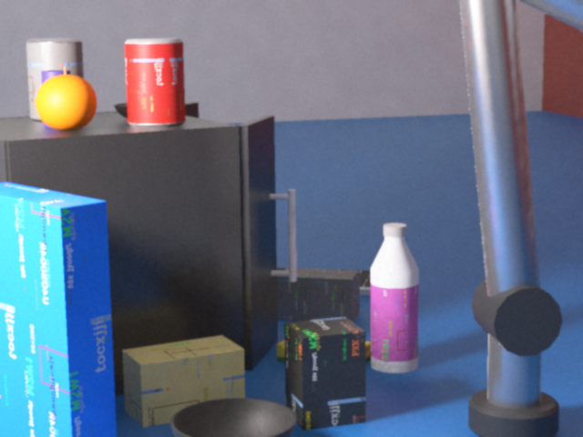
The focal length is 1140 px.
| range to the box at 325,372 (centimeters) | 130 |
| Distance (the can at 155,82, the box at 325,372) (centimeters) | 43 |
| Distance (the surface at 94,232, the surface at 548,354) (centimeters) | 72 |
| Euclidean distance the surface at 221,330 to the surface at 462,88 (centimeters) | 376 |
| depth at the can at 155,82 (centimeters) | 143 |
| est. distance the surface at 102,381 to the surface at 324,369 (centimeters) | 26 |
| viewer distance to the surface at 548,354 (centimeters) | 158 |
